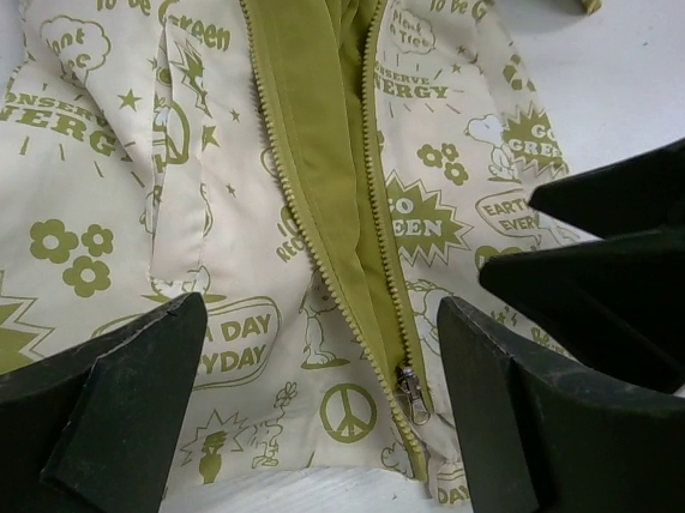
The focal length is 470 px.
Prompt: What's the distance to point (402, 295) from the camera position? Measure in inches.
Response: 11

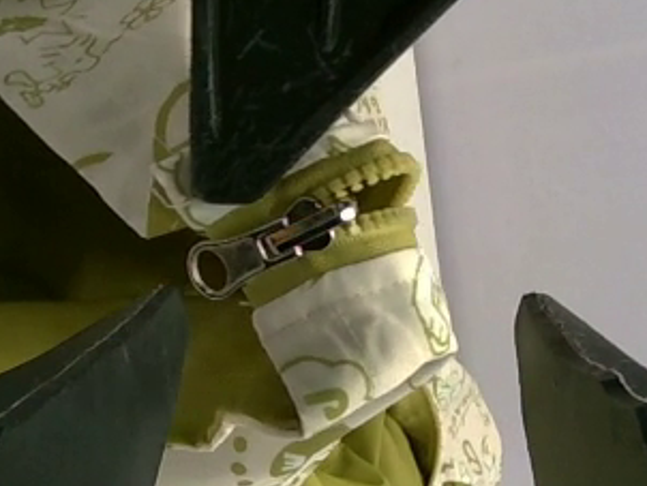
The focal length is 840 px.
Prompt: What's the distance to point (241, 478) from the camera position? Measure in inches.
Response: 8

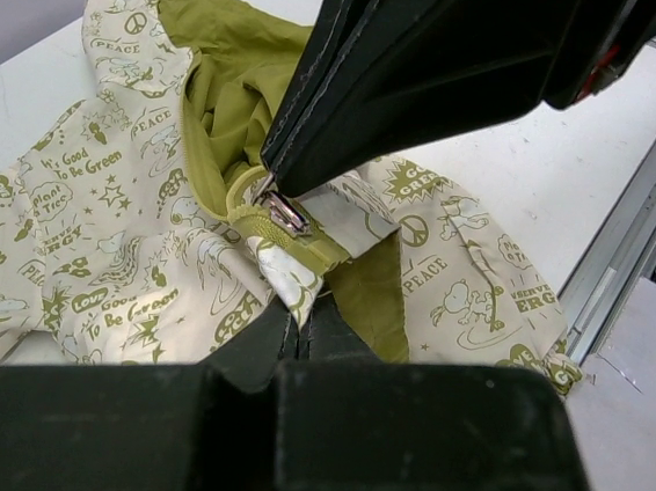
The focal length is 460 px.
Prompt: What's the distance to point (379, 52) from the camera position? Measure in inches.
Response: 4

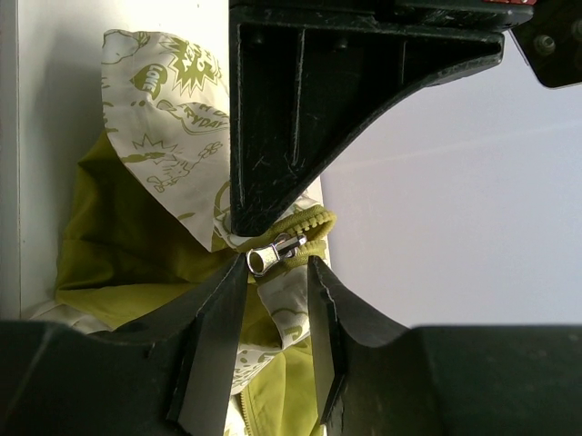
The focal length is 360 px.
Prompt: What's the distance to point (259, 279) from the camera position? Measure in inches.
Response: 6

